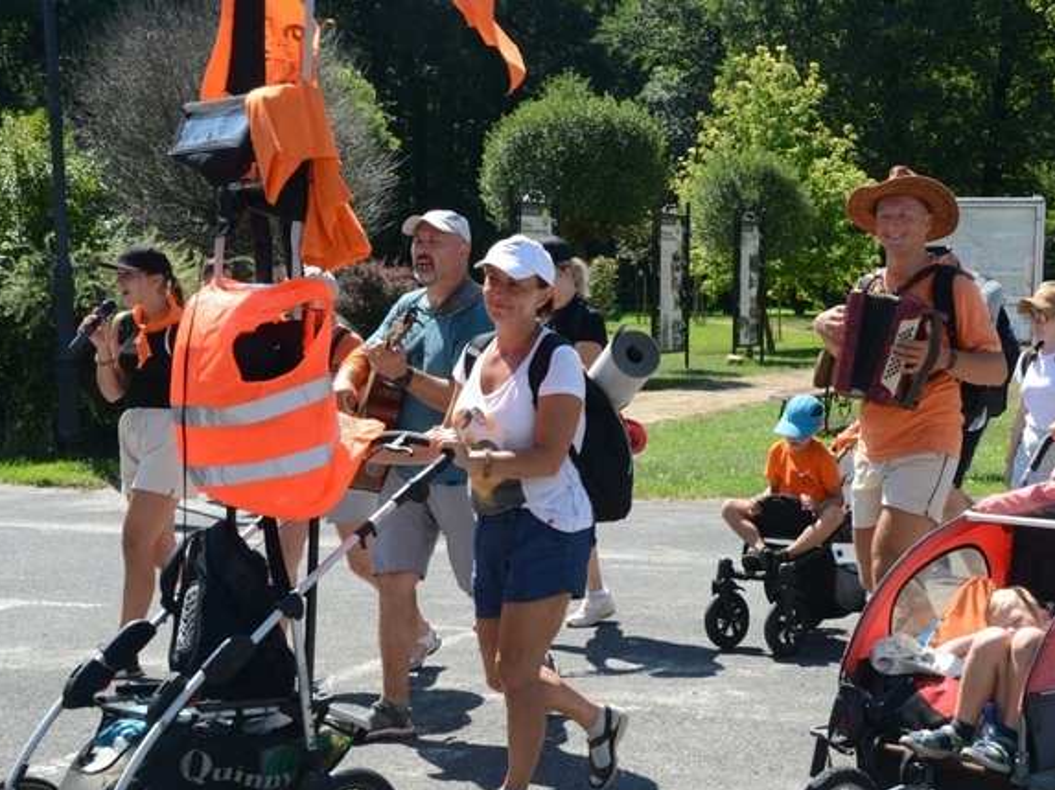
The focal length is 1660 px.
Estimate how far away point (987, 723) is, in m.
5.11
